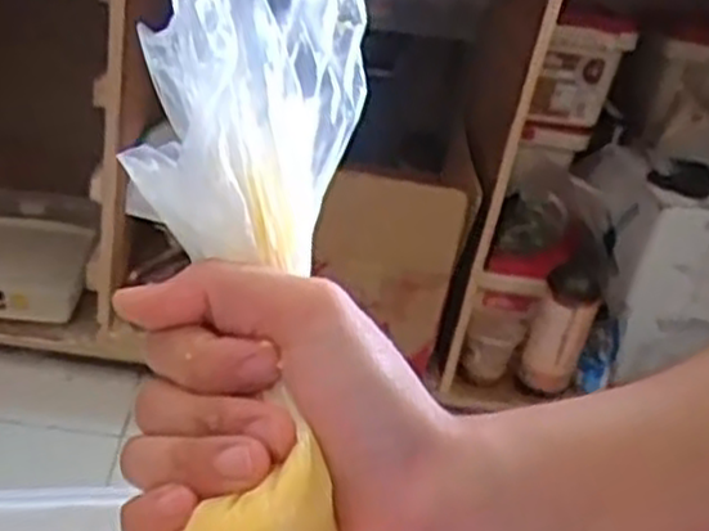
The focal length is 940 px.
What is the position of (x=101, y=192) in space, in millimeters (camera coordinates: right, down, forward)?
(-339, -96, 1242)

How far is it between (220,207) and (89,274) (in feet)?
3.686

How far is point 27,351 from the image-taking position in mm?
1392

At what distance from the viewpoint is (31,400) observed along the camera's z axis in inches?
54.67

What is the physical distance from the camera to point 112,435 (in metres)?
1.321

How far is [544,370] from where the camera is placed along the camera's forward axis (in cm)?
141.3

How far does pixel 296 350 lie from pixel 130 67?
1091 millimetres

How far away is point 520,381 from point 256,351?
1.207 m

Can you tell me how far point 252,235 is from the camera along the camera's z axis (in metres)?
0.264

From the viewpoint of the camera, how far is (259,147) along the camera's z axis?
276 mm

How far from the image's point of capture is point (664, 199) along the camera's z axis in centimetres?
140.0

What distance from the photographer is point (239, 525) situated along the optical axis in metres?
0.223

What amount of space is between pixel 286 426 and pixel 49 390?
4.095 ft

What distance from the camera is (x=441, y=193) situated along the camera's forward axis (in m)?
1.250

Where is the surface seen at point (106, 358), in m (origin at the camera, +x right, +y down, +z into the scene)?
(-0.383, 0.143, 1.413)

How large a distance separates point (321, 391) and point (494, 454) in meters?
0.050

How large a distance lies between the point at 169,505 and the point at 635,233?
1.283 meters

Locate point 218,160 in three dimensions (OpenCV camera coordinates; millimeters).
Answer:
(-38, -28, 260)
